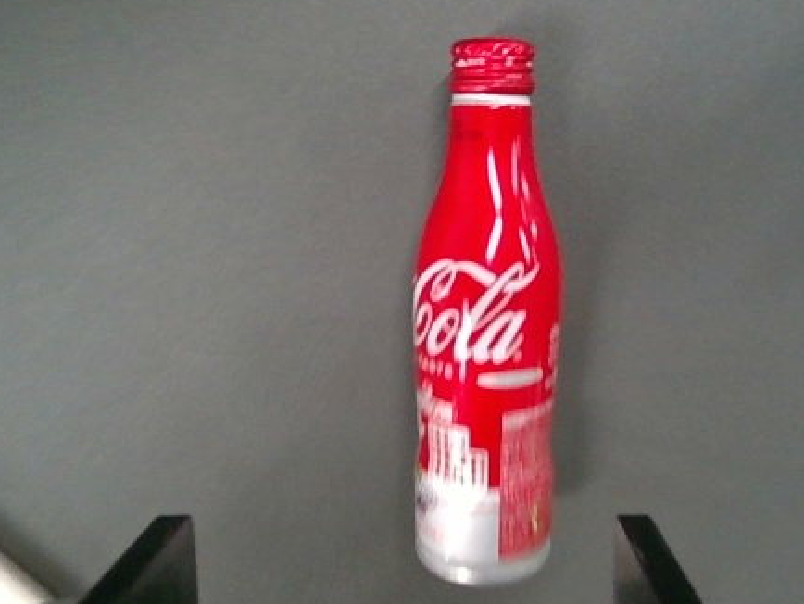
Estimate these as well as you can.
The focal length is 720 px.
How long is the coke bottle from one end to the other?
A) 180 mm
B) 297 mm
A)
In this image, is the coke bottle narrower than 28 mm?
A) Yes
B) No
B)
